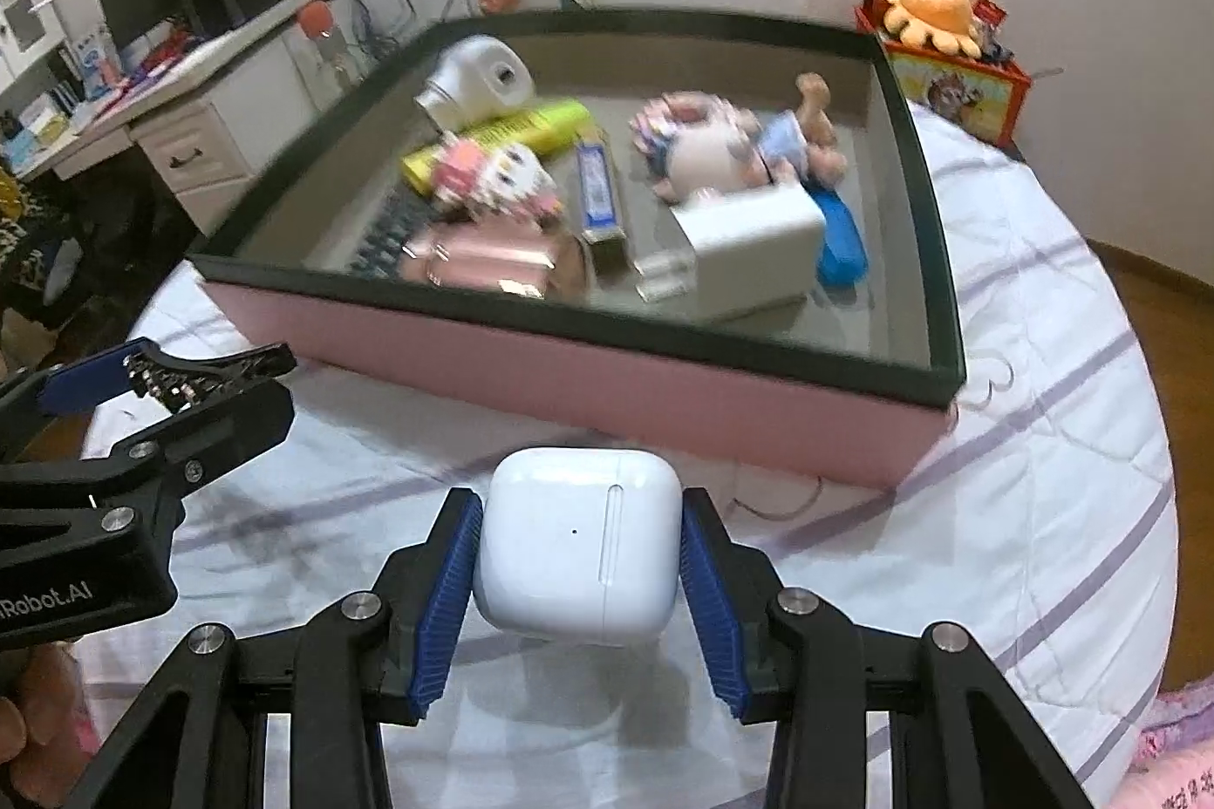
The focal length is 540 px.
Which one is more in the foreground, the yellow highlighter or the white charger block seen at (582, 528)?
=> The closer one is the white charger block.
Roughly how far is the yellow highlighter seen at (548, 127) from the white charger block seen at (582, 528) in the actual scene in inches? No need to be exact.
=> Somewhere around 9 inches.
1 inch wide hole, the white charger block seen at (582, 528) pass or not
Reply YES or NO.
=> NO
